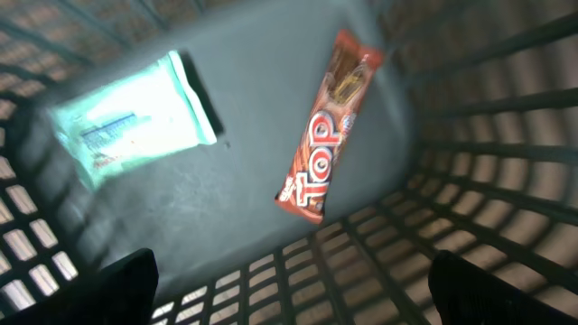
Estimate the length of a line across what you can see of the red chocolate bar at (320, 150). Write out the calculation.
Actual size ≈ 17.4 cm
Edge pixels: (297, 213), (361, 45)
Apparent size = √((361 - 297)² + (213 - 45)²) = 180 px
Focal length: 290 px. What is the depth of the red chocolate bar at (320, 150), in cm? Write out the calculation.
Distance from the camera = focal length × actual size / apparent size = 290 × 17.4 / 180 = 28.0 cm
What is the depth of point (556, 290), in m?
0.14
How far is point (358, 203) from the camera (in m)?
0.30
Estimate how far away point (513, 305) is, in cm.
6.1
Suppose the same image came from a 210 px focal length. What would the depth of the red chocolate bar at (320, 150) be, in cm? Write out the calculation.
Distance from the camera = focal length × actual size / apparent size = 210 × 17.4 / 180 = 20.3 cm
